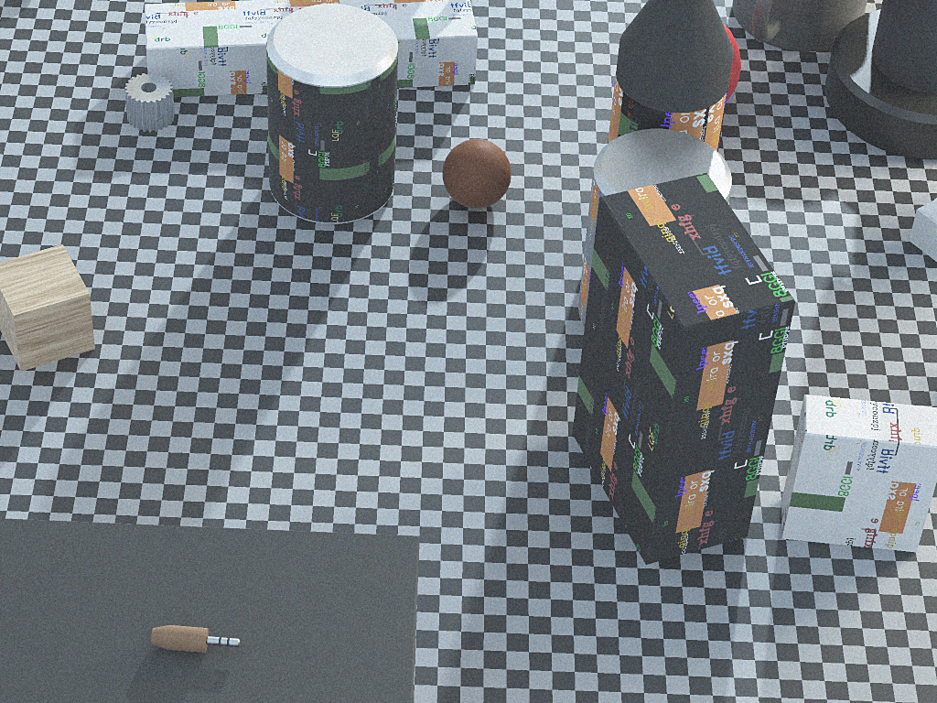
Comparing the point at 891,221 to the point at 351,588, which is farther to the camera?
the point at 891,221

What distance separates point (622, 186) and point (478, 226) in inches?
6.17

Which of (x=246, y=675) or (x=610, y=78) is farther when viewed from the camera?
(x=610, y=78)

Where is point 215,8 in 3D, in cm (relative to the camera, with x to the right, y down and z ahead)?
(-15.6, -21.2, 141.2)

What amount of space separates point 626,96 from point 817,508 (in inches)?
9.93

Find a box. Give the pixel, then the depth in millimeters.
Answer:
(679, 365), 1061 millimeters

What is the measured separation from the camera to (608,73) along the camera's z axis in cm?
144.6

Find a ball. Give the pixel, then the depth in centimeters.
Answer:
(477, 173), 132.1 centimeters

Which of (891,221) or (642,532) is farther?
(891,221)

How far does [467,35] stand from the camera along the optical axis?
55.28 inches

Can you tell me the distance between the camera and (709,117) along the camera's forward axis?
1.25m

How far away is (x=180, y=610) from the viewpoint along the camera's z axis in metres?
0.98

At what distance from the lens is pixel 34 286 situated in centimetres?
122.6

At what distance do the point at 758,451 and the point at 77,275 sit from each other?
38.1 cm

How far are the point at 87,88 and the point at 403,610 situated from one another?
1.806ft

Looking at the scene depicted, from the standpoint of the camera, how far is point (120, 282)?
1.29 meters

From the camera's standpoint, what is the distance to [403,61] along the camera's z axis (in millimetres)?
1412

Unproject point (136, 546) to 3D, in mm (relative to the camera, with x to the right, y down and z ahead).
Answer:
(-146, 85, 1002)

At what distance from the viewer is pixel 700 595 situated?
115.2 centimetres
